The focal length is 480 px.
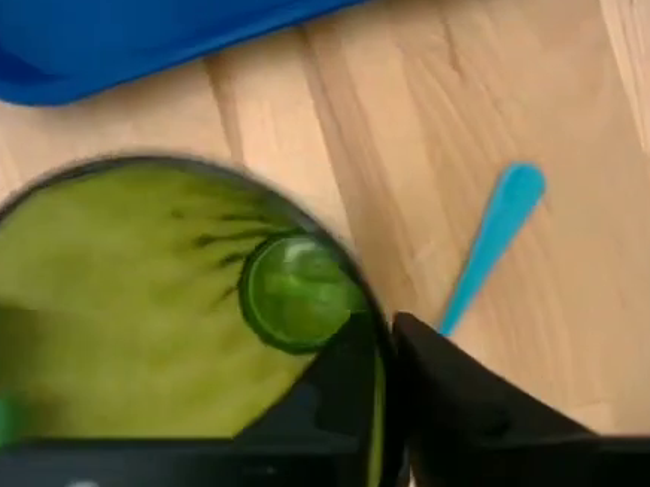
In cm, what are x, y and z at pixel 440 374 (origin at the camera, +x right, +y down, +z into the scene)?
(1.7, 2.0, 7.2)

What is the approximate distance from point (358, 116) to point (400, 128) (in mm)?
21

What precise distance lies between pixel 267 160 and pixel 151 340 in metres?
0.126

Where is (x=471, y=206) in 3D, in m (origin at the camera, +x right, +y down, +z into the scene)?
(0.069, -0.017, 0.224)

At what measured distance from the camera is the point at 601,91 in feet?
0.700

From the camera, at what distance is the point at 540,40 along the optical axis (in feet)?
0.712

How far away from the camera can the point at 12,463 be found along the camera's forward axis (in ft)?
0.118

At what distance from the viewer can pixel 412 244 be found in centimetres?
22.8

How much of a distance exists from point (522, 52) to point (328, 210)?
115mm

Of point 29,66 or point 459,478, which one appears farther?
point 29,66

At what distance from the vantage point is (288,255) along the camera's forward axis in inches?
6.42

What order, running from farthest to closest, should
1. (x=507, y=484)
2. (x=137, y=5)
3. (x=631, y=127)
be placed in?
(x=137, y=5), (x=631, y=127), (x=507, y=484)

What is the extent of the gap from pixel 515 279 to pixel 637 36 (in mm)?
122

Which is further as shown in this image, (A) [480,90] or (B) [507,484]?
(A) [480,90]

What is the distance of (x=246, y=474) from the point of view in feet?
0.116

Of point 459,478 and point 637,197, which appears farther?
point 637,197

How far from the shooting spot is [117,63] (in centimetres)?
24.8

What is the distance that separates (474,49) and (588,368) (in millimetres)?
157

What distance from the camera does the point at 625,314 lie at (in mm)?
214

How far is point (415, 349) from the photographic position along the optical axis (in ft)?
0.271

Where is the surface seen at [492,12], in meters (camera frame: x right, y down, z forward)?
(0.078, -0.107, 0.220)

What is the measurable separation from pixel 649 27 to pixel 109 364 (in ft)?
0.827

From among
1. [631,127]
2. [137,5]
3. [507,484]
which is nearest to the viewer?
[507,484]
